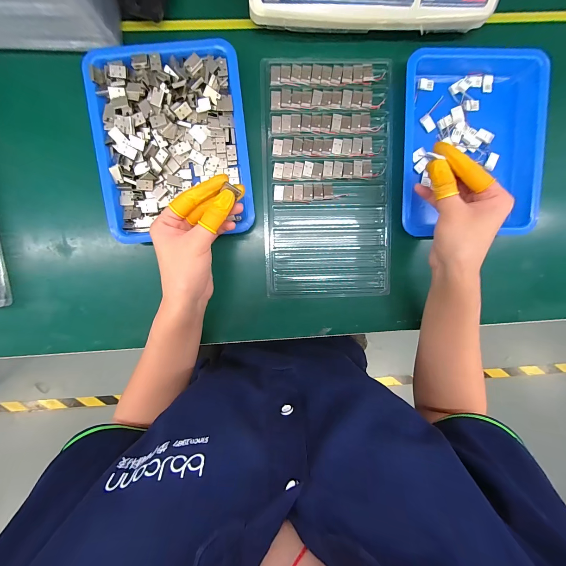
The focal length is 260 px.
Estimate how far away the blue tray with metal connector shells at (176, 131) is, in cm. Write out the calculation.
Opposite edges: (122, 46), (145, 244)
Real size ≈ 23.8 cm
Apparent size = √((145 − 122)² + (244 − 46)²) = 199 px
Distance from the camera = focal length × real size / apparent size = 260 × 23.8 / 199 = 31.1 cm
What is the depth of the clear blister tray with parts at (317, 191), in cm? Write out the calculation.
Opposite edges: (327, 60), (325, 297)
Real size ≈ 30.4 cm
Apparent size = √((327 − 325)² + (297 − 60)²) = 237 px
Distance from the camera = focal length × real size / apparent size = 260 × 30.4 / 237 = 33.4 cm
